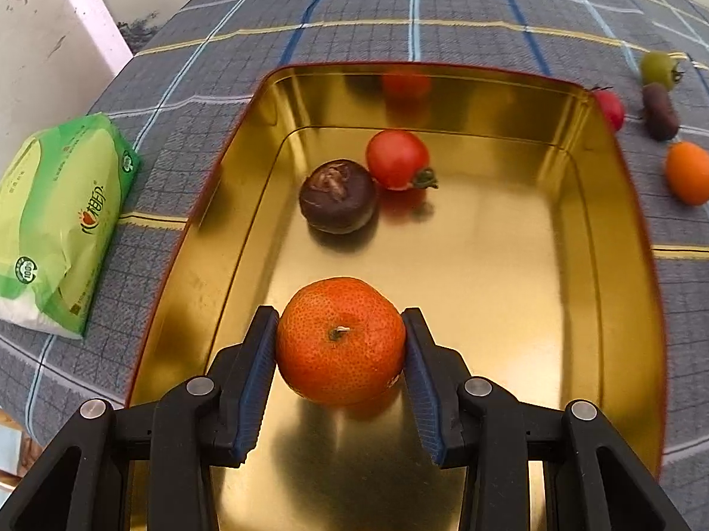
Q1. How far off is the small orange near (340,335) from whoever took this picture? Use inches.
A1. 3.7

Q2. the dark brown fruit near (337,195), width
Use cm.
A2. 3.6

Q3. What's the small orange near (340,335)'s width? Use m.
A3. 0.036

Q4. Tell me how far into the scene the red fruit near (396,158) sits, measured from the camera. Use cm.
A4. 16.7

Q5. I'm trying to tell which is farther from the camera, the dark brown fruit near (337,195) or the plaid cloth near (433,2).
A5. plaid cloth

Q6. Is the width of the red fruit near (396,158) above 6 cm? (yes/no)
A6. no

